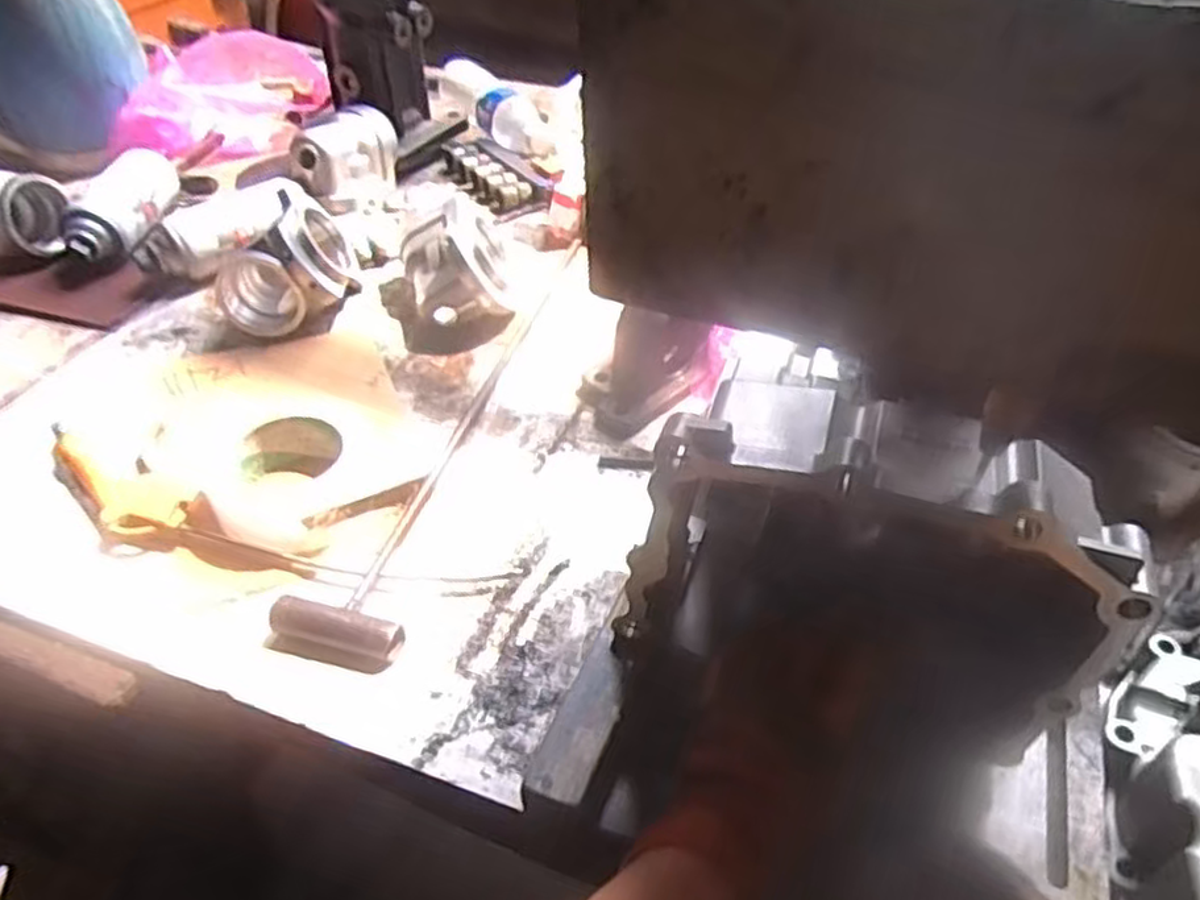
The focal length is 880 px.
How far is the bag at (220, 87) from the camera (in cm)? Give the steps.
Endpoints: (128, 99), (329, 99)
Actual size ≈ 23.7 cm
Size in the image = 329 - 128 = 201 px
Distance = focal length * actual size / size in the image = 880 * 23.7 / 201 = 103.8 cm
